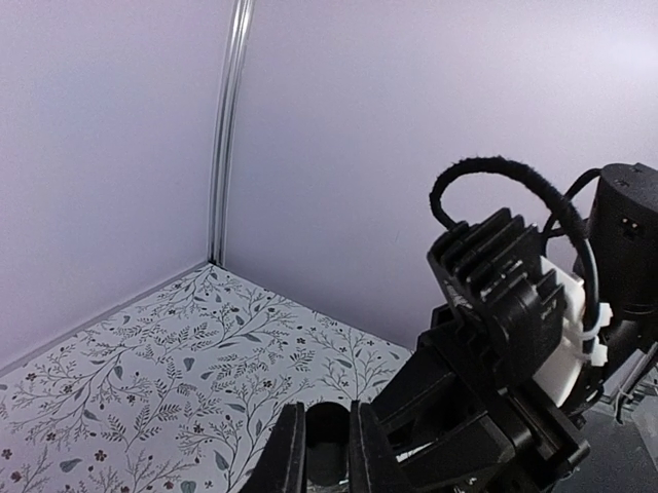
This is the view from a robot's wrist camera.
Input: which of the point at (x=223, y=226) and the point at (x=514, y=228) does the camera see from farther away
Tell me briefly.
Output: Probably the point at (x=223, y=226).
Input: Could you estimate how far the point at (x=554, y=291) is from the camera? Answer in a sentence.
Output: The point at (x=554, y=291) sits about 7.5 cm away.
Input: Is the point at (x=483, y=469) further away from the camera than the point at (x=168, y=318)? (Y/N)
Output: N
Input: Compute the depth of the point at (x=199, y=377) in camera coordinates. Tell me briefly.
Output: Approximately 49.5 cm.
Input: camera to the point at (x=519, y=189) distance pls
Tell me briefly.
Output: 53.1 cm from the camera.
